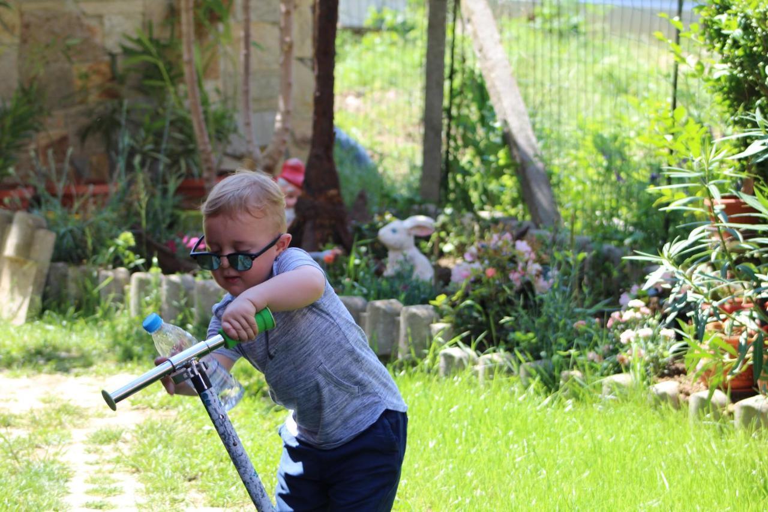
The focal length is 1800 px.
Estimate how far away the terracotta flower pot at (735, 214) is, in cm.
755.5
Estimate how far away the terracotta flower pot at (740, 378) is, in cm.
690.2
